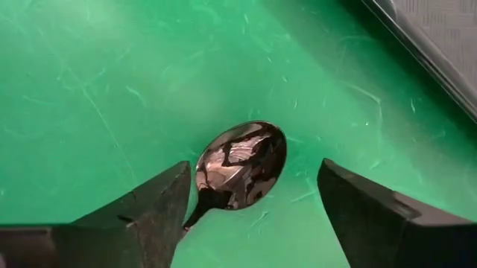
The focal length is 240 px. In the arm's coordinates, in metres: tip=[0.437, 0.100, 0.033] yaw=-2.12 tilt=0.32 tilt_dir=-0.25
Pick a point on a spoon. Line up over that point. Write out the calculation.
Spoon: pixel (241, 163)
Going straight down, the gripper lands at: (260, 168)
Error right in the picture ≈ -0.009 m
Error up in the picture ≈ 0.004 m
Picture right, in the arm's axes = (cos(yaw), sin(yaw)) = (cos(-2.12), sin(-2.12)) = (-0.522, -0.853)
Picture up, in the arm's axes = (-sin(yaw), cos(yaw)) = (0.853, -0.522)
Move = error right * picture right + error up * picture up = -0.009 * (-0.522, -0.853) + 0.004 * (0.853, -0.522) = (0.008, 0.006) m
New position = tip + move = (0.437, 0.100) + (0.008, 0.006) = (0.445, 0.106) m
Distance to move = sqrt(0.008^2 + 0.006^2) = 0.010 m
Lined up before moving (within 0.02 m)? 0.010 < 0.02, so yes
